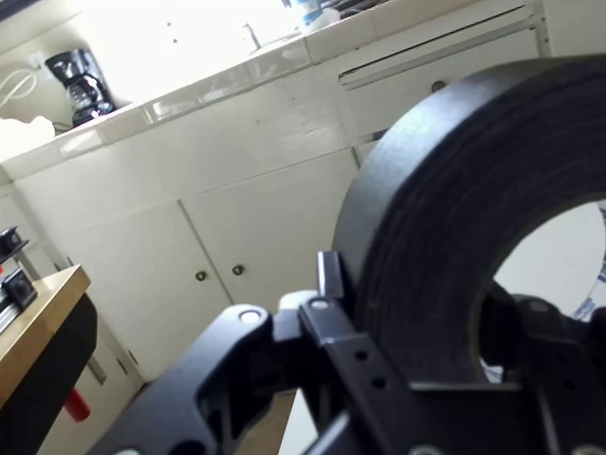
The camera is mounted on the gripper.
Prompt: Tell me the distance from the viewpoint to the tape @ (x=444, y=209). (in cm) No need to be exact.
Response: ~12 cm.

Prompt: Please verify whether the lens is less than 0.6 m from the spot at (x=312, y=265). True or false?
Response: False.

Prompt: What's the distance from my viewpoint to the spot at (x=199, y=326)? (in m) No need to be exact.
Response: ~1.51 m.

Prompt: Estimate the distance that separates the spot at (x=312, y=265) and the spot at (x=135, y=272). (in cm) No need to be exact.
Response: ~57 cm.

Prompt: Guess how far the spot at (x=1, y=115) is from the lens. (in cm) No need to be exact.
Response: ~186 cm.

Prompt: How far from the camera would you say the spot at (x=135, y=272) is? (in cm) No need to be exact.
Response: ~146 cm.

